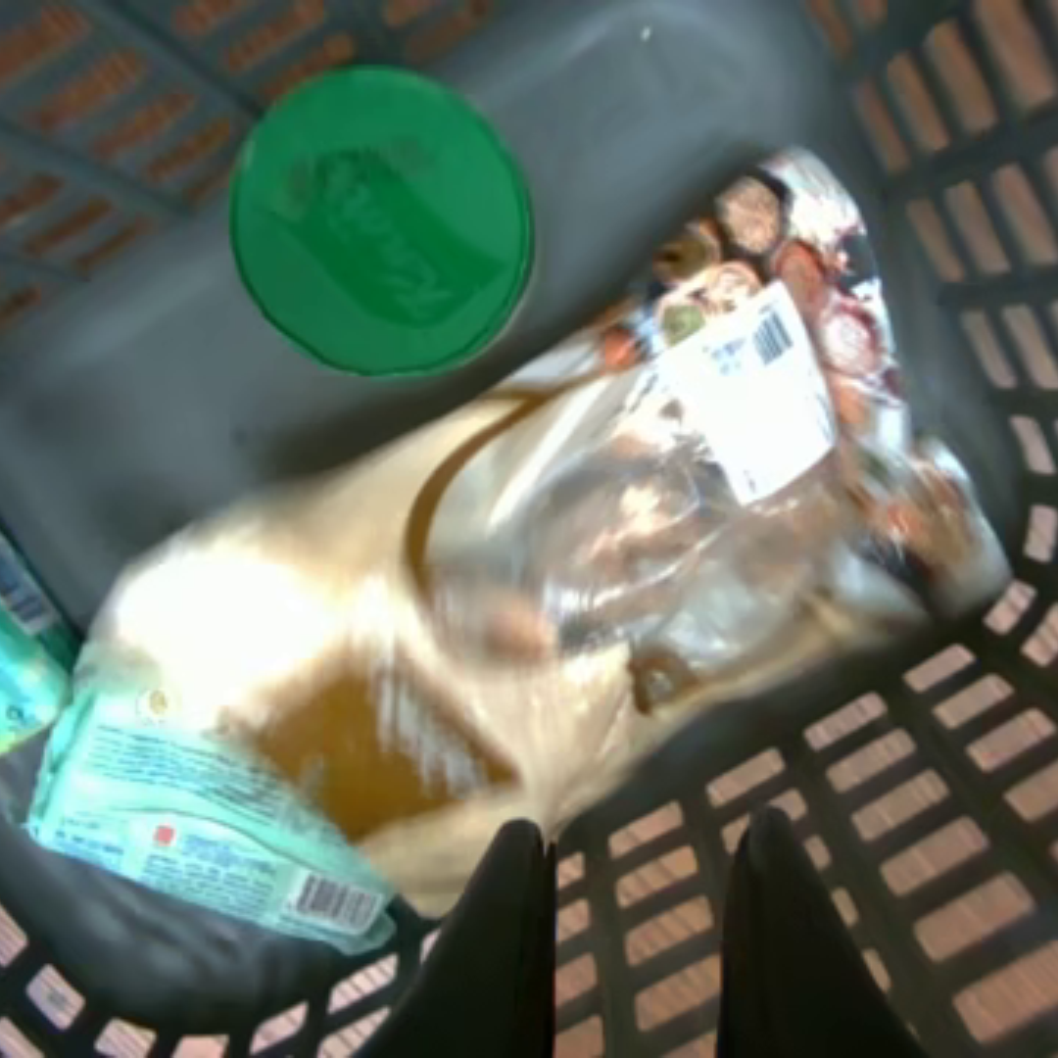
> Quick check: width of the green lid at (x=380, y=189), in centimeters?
6.4 centimeters.
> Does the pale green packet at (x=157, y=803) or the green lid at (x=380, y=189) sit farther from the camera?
The pale green packet.
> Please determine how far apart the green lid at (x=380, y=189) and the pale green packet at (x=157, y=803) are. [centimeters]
20.6 centimeters.
